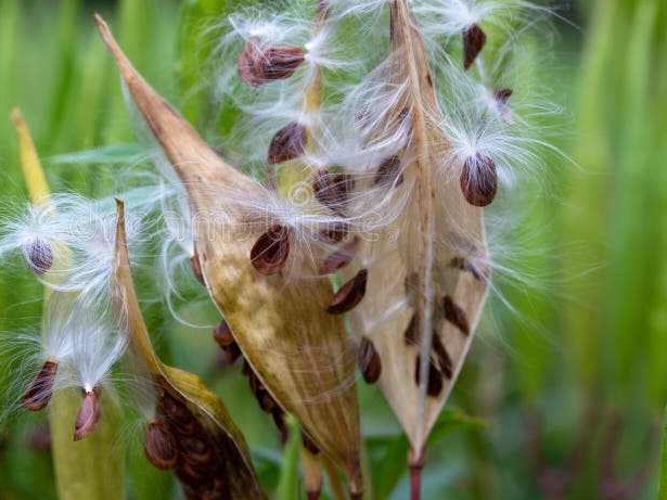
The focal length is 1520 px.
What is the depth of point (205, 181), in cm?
23.7
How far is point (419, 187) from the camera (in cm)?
23.7
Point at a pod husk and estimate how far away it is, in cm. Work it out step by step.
Location: (258, 298)
Edges: (95, 15), (359, 490)
Size in the image = sqrt((359 - 95)**2 + (490 - 15)**2) = 543 px
Actual size ~ 8.5 cm
Depth = focal length * actual size / size in the image = 1520 * 8.5 / 543 = 23.8 cm
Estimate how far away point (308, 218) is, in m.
0.239
